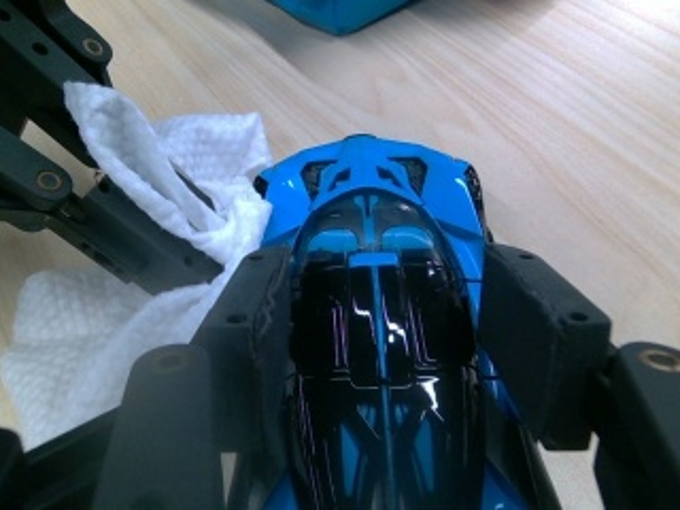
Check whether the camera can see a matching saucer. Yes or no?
No.
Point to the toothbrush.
I can't answer that: there isn't a toothbrush in the photo.
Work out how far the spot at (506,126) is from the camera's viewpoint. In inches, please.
Approximately 7.0in.
